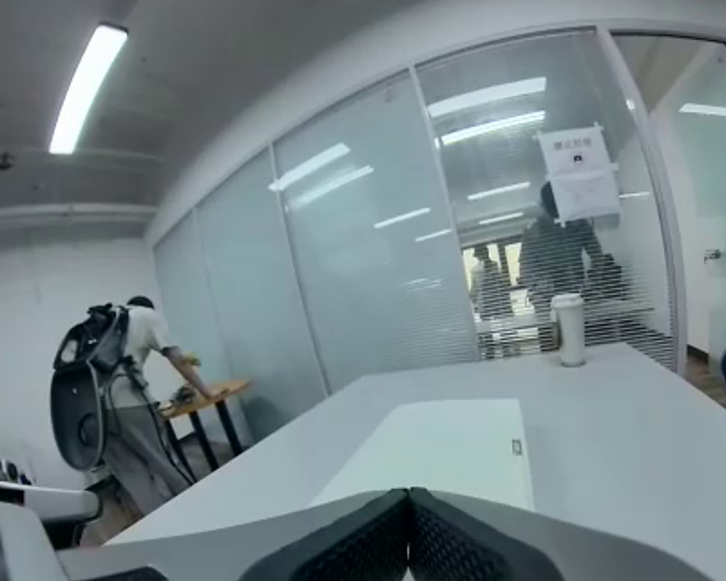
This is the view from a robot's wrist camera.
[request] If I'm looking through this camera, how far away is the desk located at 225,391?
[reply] It's roughly 1.62 m from the lens.
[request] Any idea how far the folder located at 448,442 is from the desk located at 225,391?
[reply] It comes to 1.70 m.
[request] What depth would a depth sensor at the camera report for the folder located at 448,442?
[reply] 0.32 m.
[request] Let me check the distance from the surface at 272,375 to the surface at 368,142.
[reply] Roughly 1.79 m in a straight line.
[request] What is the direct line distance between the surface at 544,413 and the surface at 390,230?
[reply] Looks like 1.30 m.
